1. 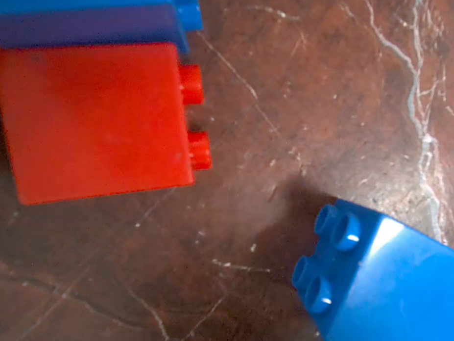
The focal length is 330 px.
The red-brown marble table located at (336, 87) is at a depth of 10.1 centimeters.
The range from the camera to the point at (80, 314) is 10.2 centimeters.
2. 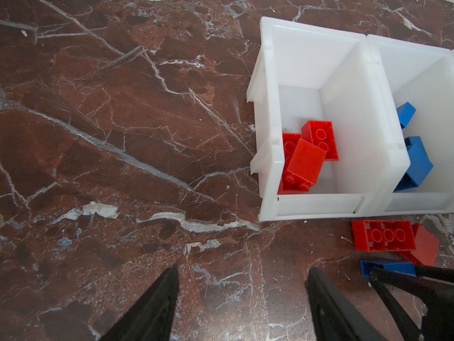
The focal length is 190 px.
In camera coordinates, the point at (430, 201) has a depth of 19.8 centimeters.
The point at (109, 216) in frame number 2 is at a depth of 19.8 centimeters.
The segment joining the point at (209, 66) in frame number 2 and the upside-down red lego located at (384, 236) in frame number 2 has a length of 28.6 centimeters.
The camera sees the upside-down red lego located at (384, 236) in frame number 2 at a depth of 20.0 centimeters.
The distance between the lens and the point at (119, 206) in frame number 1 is 10.1 centimeters.
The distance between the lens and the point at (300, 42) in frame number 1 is 10.0 centimeters.
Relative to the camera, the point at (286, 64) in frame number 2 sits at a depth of 22.6 centimeters.
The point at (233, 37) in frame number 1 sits 10.0 centimeters from the camera.
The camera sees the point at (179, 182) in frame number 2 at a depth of 21.4 centimeters.
